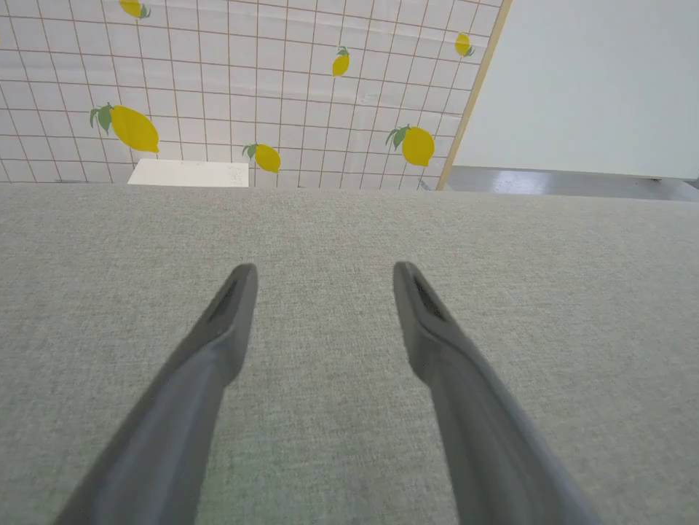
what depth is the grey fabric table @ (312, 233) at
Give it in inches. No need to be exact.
9 in
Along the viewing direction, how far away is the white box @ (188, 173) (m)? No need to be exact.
0.67 m
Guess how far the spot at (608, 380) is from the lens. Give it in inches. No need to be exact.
7 in
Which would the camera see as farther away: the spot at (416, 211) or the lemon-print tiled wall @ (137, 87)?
the lemon-print tiled wall @ (137, 87)
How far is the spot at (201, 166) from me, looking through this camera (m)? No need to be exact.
0.69 m
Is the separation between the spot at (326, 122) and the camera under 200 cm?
yes
